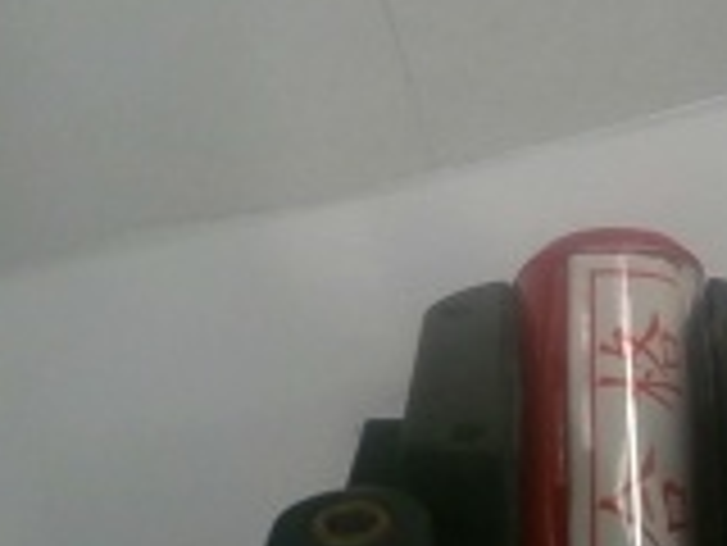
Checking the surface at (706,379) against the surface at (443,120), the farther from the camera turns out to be the surface at (443,120).
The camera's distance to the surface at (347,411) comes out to 14 cm.
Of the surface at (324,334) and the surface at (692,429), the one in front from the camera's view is the surface at (692,429).
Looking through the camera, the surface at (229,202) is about 16 cm away.
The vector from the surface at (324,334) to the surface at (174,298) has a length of 2 cm.
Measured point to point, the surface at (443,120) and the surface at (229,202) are 4 cm apart.
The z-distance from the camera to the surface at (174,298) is 15 cm.
